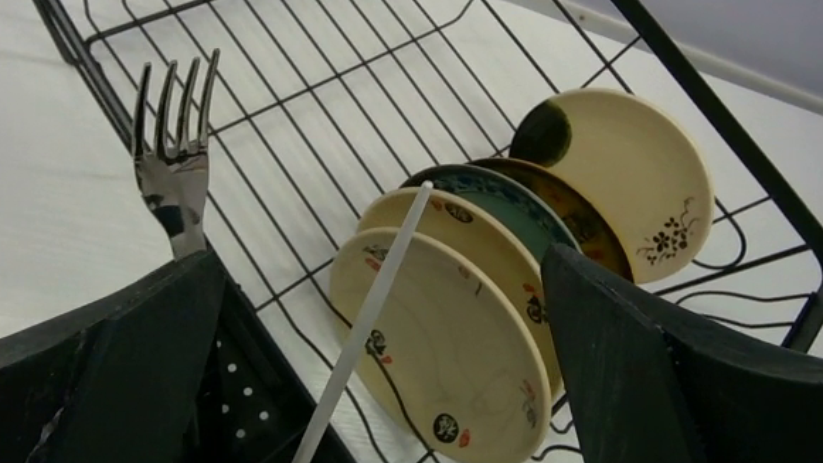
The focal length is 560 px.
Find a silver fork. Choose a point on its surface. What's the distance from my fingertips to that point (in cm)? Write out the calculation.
Where the fingertips would meet: at (381, 260), depth ≈ 14.9 cm
Silver fork: at (169, 169), depth ≈ 18.0 cm
Ahead = object depth − fingertip depth = 18.0 − 14.9 = 3.1 cm
Right of the fingertips ≈ -6.9 cm
Down from the fingertips ≈ -2.5 cm
Total distance = √(ahead² + right² + down²) = √(3.1² + (-6.9)² + (-2.5)²) = 8.0 cm
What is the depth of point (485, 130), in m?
0.462
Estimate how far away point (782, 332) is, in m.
0.496
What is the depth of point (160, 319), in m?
0.111
